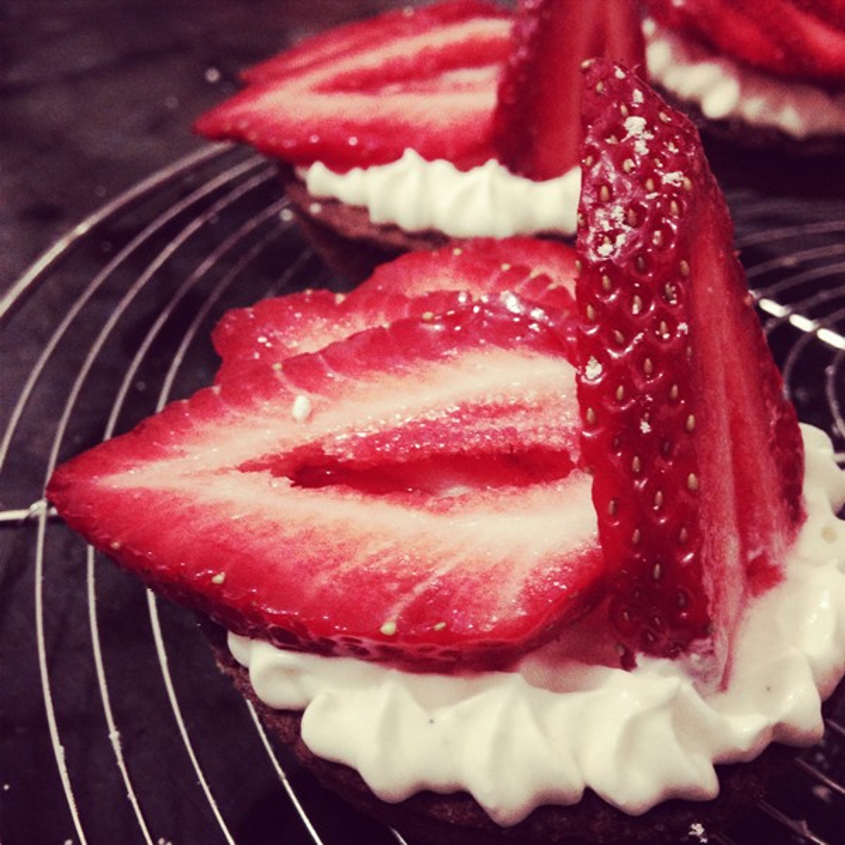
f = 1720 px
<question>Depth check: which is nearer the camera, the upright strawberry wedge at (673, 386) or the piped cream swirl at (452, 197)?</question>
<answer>The upright strawberry wedge is the nearer one.</answer>
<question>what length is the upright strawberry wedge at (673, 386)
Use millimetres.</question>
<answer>close to 42 mm</answer>
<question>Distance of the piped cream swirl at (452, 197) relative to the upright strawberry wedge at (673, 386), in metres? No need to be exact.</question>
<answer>Straight line: 0.06 m.</answer>
